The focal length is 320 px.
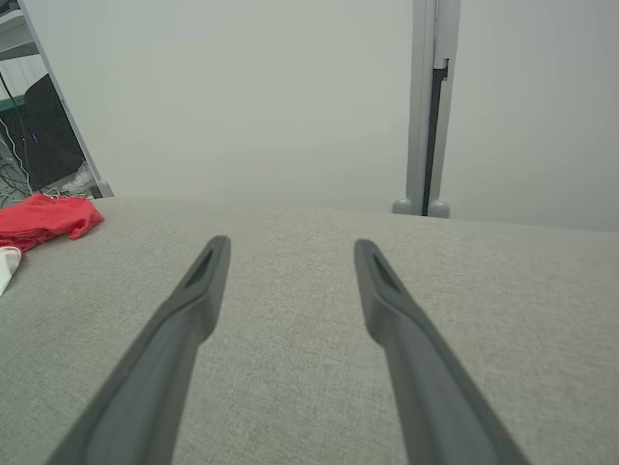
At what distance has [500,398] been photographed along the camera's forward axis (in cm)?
18.2

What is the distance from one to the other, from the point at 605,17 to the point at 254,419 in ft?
2.065

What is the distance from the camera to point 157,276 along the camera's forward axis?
31.2cm

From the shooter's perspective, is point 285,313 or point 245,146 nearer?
point 285,313

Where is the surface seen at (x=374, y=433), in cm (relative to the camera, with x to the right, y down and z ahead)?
(3.6, 11.1, 17.4)

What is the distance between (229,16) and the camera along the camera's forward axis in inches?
22.95

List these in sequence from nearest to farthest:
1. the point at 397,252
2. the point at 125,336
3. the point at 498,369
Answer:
the point at 498,369 → the point at 125,336 → the point at 397,252

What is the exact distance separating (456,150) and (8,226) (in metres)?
0.700

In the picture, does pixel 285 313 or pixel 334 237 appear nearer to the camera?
pixel 285 313

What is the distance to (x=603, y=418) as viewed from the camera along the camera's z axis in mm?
167

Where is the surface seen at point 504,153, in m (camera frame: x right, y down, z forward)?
(0.335, -0.136, 0.546)

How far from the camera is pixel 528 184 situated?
0.557 metres

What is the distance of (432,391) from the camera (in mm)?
61

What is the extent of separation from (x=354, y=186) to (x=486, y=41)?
0.328 metres

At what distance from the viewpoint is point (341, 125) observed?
62.1 centimetres

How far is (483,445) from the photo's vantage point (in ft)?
0.172

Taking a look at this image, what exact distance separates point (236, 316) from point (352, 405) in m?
0.115

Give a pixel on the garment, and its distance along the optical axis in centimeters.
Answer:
(7, 233), 37.9 centimeters
